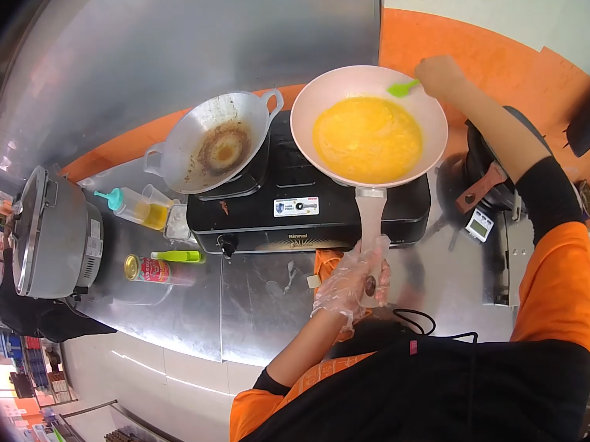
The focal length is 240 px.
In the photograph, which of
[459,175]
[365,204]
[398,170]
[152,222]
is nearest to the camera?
[365,204]

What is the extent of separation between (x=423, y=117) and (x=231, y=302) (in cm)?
64.4

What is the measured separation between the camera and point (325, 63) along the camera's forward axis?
601 millimetres

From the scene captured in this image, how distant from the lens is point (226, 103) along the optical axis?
549mm

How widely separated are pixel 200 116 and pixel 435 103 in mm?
561

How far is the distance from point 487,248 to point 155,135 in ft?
4.46

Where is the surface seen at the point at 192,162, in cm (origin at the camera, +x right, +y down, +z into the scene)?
(-26.2, -14.9, 56.3)

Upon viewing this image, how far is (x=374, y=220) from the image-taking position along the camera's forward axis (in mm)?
364

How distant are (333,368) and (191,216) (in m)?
0.49

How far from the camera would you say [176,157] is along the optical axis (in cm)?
54.2

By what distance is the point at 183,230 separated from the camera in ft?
2.12

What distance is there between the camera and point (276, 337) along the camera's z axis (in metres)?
0.55

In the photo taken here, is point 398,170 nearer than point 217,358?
Yes

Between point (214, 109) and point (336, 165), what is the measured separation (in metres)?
0.36

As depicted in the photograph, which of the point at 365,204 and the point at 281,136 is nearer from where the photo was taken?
the point at 365,204

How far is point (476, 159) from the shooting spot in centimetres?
43.8

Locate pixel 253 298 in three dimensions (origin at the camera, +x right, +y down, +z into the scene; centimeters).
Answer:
(-10.9, 19.8, 59.3)

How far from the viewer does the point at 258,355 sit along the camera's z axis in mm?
540

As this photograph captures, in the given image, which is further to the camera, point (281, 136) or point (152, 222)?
point (152, 222)

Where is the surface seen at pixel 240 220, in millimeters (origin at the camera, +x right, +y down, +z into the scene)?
(-124, -2, 543)

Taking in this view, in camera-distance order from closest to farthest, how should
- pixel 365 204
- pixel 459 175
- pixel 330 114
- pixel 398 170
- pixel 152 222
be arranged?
pixel 365 204 < pixel 398 170 < pixel 330 114 < pixel 459 175 < pixel 152 222

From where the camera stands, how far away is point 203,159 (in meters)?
0.57

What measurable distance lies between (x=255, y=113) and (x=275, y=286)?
1.393 feet
